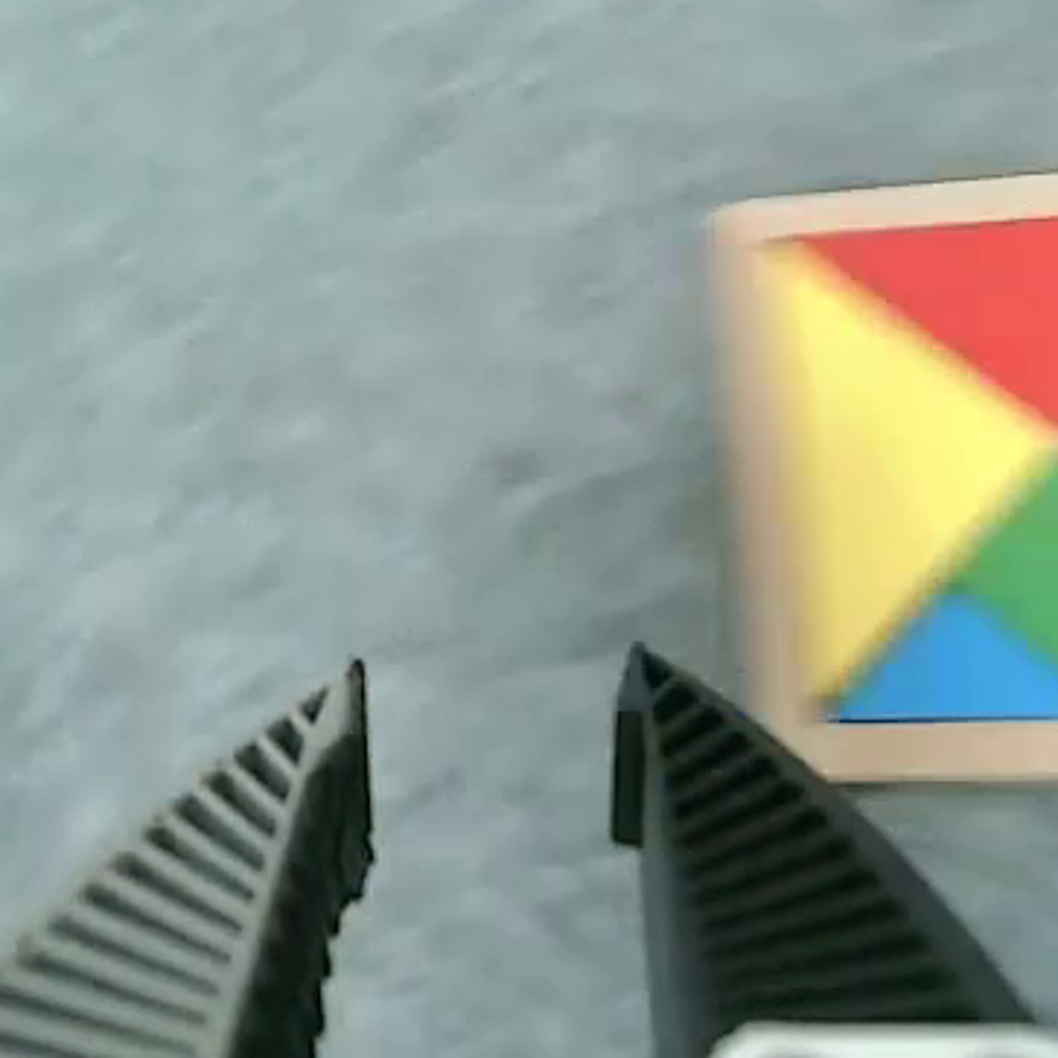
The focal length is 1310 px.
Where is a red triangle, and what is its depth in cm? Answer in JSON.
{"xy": [1041, 301], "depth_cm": 25.8}
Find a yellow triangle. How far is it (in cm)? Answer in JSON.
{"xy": [910, 450], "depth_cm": 25.4}
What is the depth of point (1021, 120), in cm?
27.7
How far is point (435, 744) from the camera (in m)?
0.260
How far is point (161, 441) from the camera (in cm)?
28.8
